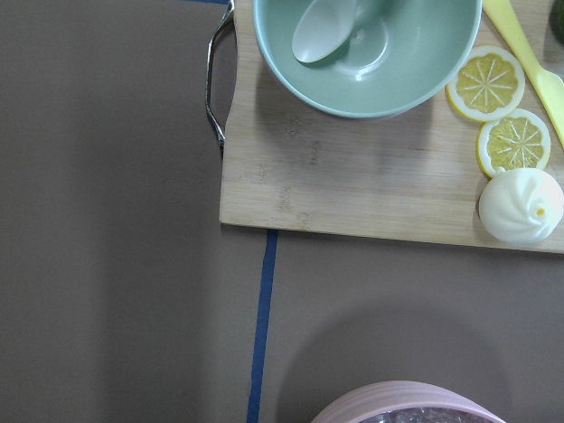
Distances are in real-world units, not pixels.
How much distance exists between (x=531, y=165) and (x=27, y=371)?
44.6 cm

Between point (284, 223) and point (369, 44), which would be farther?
point (284, 223)

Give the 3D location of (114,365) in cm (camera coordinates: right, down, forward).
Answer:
(-14.1, 12.9, 35.1)

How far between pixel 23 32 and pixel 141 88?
103 mm

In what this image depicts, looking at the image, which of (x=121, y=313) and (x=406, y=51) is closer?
(x=406, y=51)

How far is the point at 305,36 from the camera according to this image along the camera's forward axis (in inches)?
11.55

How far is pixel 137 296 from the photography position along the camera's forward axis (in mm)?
346

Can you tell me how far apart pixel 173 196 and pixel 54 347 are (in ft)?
0.534

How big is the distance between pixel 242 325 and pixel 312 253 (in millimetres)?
84

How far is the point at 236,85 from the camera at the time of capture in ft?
1.061

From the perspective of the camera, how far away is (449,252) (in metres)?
0.341

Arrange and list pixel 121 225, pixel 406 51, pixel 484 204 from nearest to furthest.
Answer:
pixel 406 51 → pixel 484 204 → pixel 121 225

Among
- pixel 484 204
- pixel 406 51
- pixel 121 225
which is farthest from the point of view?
pixel 121 225

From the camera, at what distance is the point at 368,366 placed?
349mm

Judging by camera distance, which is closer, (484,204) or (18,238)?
(484,204)

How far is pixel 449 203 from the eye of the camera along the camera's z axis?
33.2 centimetres

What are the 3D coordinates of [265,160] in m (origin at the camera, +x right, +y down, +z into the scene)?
(-0.013, -0.040, 0.328)

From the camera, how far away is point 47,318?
1.142 ft

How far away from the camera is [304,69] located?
297 millimetres

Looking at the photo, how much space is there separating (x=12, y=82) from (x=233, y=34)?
7.15 inches

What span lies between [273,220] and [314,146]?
0.066m

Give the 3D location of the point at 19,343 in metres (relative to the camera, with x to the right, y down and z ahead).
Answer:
(-0.220, 0.111, 0.350)

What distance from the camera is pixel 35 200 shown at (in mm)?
341
